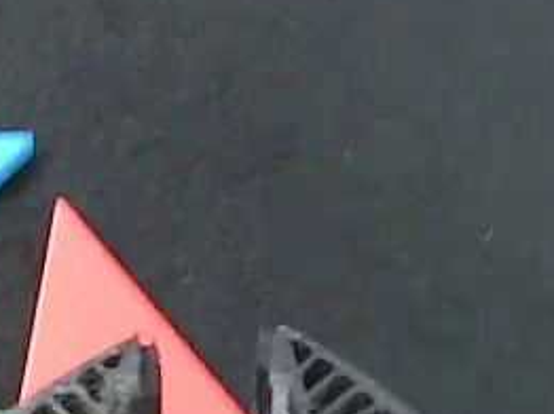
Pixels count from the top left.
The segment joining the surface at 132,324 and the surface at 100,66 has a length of three inches.
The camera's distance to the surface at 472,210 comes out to eleven inches.
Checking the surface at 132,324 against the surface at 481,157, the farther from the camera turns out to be the surface at 481,157.
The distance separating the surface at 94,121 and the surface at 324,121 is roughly three inches.
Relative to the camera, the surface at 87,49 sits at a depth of eleven inches.
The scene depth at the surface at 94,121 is ten inches.
